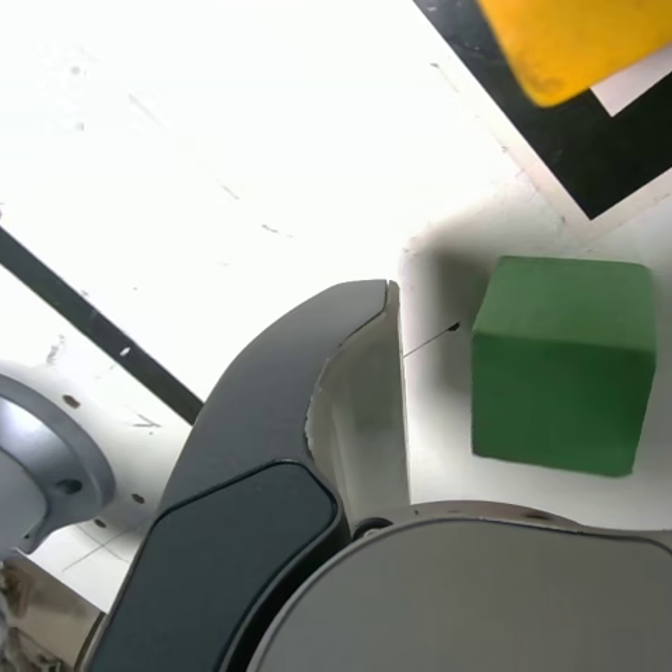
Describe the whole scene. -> A grey robot gripper reaches over a scuffed white surface, with a green block beside its finger. A yellow object sits over a black area in the top right corner, and a dark strip runs across the left side. A round silver-grey metal part is partly visible at the left edge.
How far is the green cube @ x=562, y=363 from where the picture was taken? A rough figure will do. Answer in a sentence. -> The green cube @ x=562, y=363 has a depth from the camera of 12 cm.
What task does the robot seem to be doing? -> It seems to be picking up or placing a block.
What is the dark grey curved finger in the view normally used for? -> Gripping and holding objects
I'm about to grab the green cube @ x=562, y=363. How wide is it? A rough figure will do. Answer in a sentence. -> Edge to edge, the green cube @ x=562, y=363 spans 4 cm.
